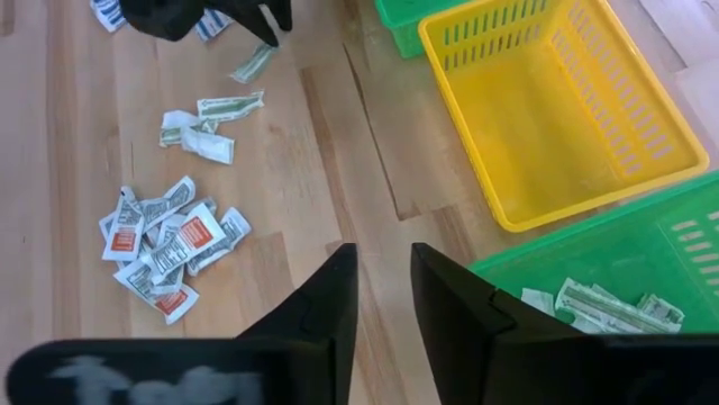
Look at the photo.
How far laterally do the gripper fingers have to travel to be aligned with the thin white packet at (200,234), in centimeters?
13.1 centimeters to the left to line up with the thin white packet at (200,234).
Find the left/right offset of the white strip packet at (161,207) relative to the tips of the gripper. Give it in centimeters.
Close to 17.1 centimeters to the left.
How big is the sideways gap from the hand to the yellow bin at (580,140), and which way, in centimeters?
Should be 14.7 centimeters to the right.
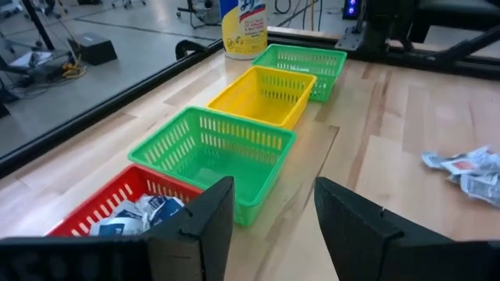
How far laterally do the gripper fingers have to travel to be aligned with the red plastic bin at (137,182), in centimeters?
12.7 centimeters to the left to line up with the red plastic bin at (137,182).
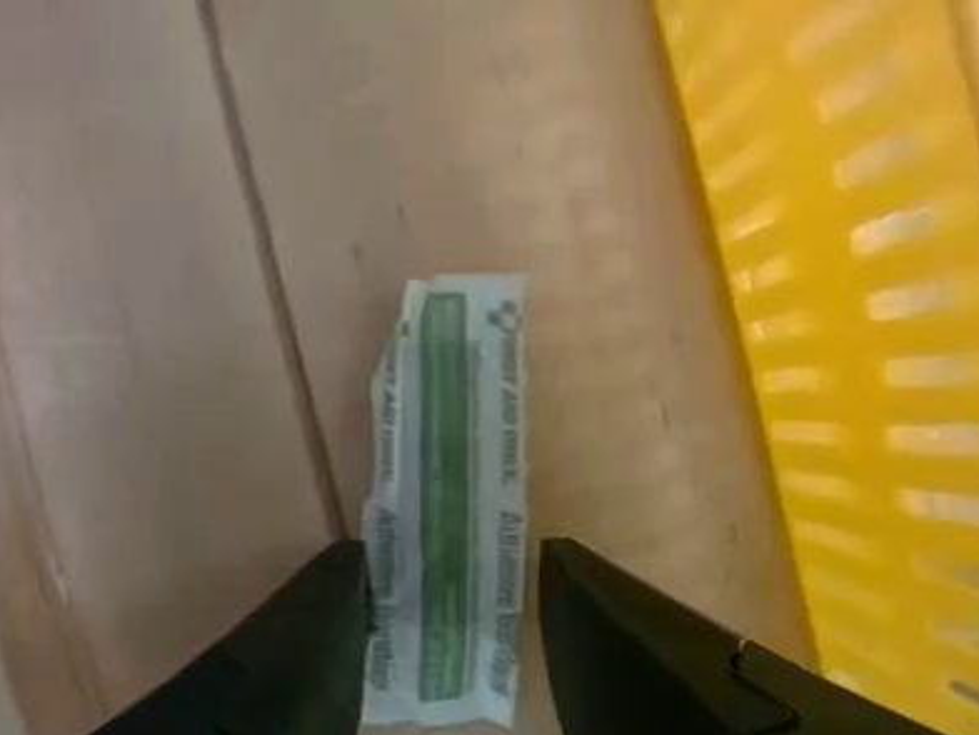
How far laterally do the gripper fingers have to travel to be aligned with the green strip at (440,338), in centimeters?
0.4 centimeters to the left to line up with the green strip at (440,338).
